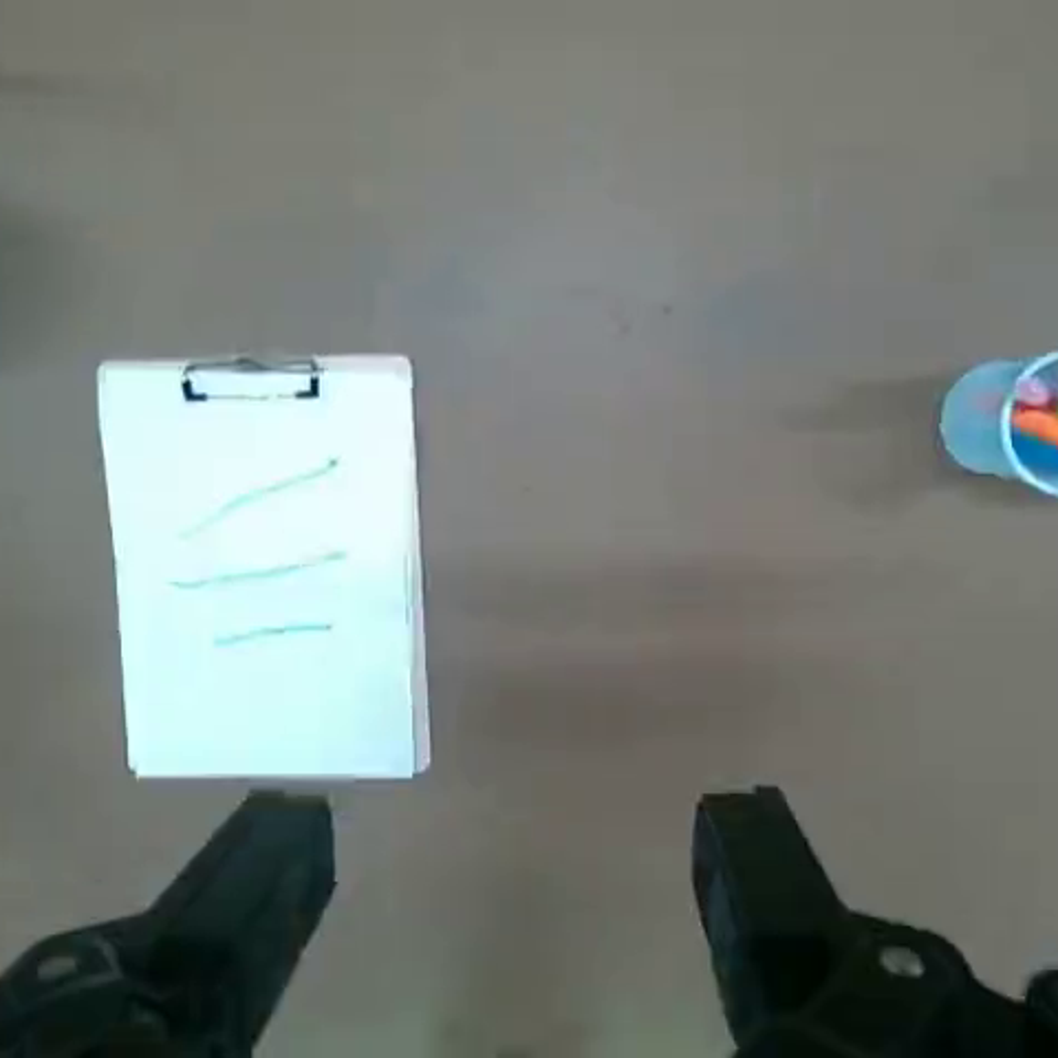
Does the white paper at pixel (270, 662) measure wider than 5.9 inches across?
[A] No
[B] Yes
B

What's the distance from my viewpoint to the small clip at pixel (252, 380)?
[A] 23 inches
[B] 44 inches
A

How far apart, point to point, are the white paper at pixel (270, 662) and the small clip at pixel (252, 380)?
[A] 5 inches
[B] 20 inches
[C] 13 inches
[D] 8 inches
D

